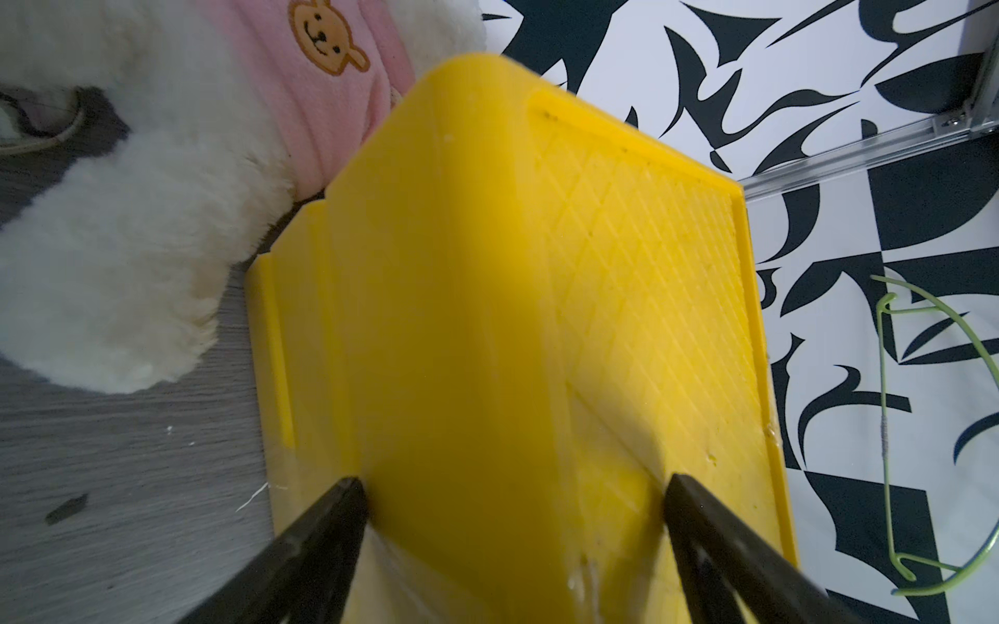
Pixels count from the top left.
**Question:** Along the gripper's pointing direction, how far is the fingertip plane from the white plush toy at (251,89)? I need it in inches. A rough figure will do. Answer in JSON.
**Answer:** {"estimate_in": 5}

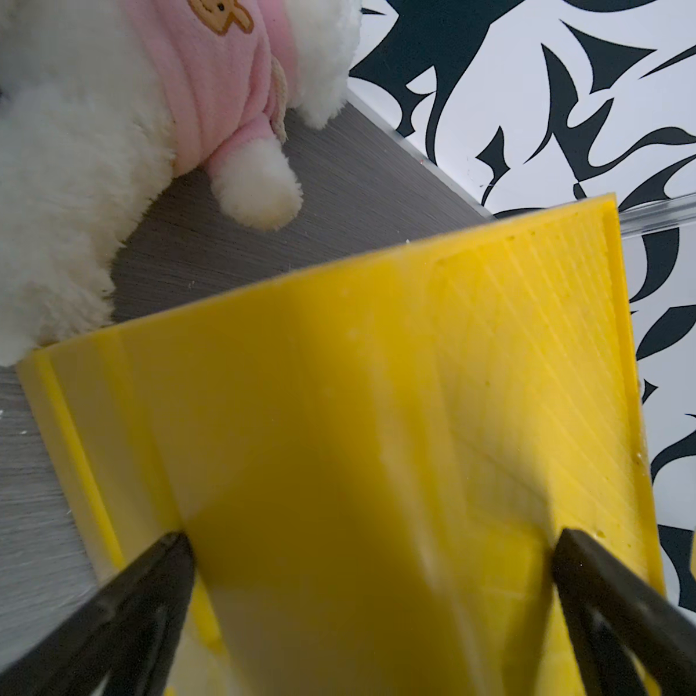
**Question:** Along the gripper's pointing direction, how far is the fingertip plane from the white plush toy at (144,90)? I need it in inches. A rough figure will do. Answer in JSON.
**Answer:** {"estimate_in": 5}

